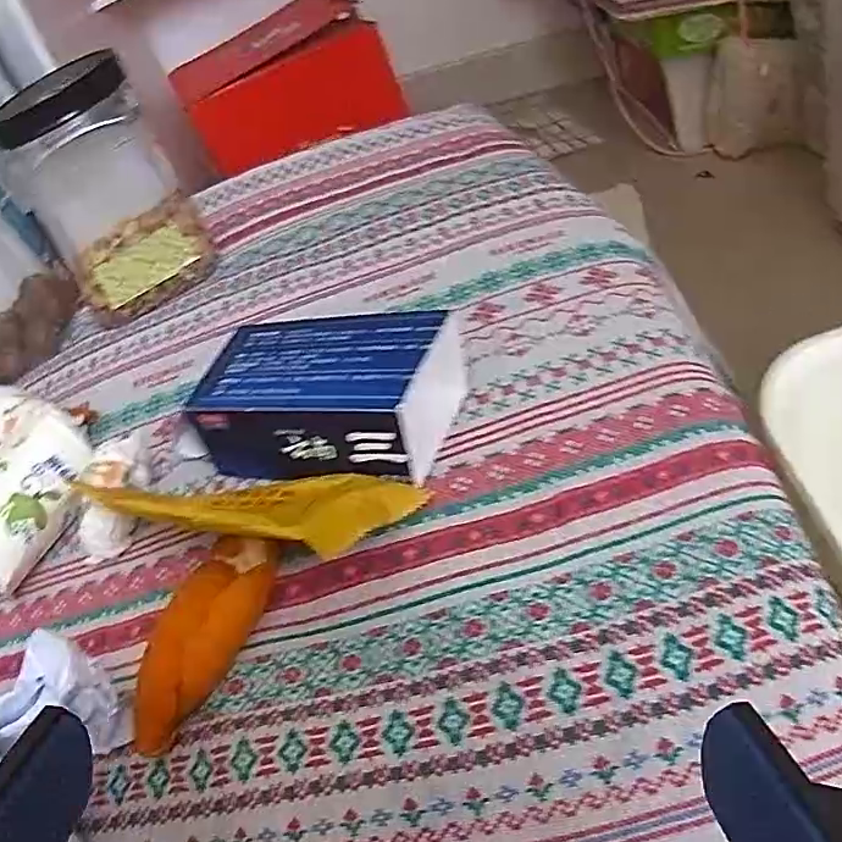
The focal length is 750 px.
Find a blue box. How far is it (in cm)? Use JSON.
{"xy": [336, 394], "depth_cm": 28.3}
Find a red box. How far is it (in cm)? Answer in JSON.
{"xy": [309, 76], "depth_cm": 80.2}
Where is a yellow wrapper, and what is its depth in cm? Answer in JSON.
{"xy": [322, 510], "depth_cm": 25.0}
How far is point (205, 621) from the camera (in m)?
0.26
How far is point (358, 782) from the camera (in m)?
0.22
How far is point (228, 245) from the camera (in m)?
0.49
